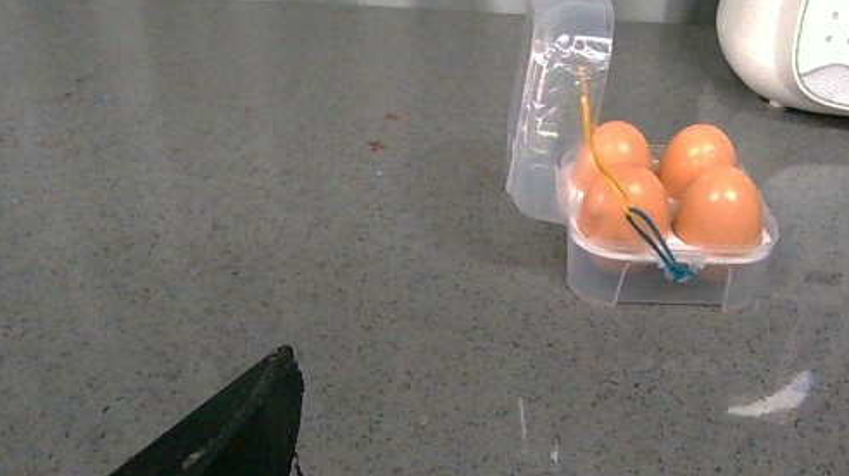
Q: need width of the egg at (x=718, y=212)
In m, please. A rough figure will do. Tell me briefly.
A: For the egg at (x=718, y=212), the width is 0.04 m.
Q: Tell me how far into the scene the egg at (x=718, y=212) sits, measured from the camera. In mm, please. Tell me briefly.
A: The egg at (x=718, y=212) lies at roughly 314 mm from the camera.
